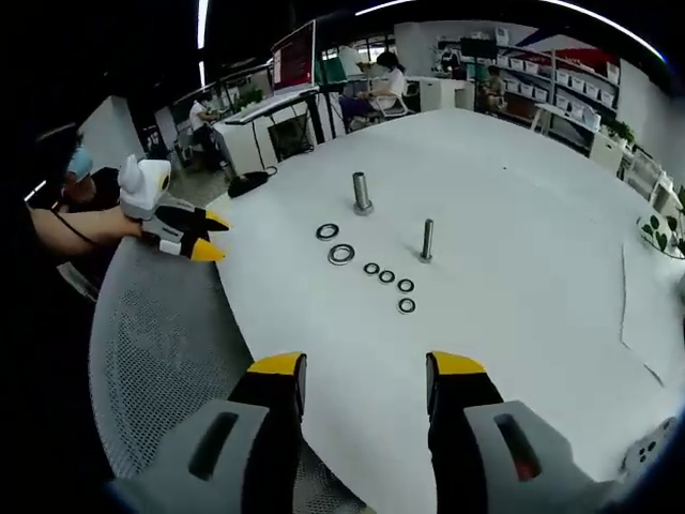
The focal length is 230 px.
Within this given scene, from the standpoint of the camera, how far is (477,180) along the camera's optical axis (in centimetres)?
38.6

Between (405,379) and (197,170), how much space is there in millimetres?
4923

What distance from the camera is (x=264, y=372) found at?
85 millimetres

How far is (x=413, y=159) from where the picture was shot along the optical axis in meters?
0.475

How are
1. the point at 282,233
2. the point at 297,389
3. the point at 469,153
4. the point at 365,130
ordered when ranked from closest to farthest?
the point at 297,389
the point at 282,233
the point at 469,153
the point at 365,130

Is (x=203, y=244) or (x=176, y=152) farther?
(x=176, y=152)

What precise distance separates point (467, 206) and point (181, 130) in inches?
198.31

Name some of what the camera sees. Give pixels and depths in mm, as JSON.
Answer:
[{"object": "upright thick stud", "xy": [362, 193], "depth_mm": 327}]

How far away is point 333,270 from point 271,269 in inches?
3.61

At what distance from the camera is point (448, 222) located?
0.313m

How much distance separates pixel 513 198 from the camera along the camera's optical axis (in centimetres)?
33.6

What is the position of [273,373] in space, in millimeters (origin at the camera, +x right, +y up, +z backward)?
(-36, -52, -85)

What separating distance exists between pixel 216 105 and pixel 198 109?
0.703m

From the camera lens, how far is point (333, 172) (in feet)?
1.551

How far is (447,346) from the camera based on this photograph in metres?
0.196

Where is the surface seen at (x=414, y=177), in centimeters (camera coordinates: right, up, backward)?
(11.4, 15.3, -41.4)

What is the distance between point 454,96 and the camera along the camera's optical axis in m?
2.841

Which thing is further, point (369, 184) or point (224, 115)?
point (224, 115)
